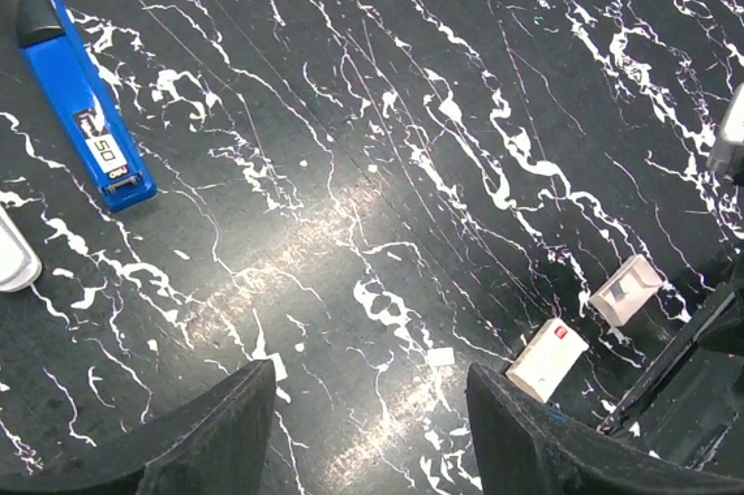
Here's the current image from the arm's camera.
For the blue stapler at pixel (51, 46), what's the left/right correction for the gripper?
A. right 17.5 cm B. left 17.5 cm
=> B
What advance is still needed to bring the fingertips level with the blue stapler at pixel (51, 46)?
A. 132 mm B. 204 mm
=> B
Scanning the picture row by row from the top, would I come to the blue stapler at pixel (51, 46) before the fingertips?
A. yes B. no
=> A
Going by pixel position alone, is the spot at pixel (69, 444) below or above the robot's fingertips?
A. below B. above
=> A
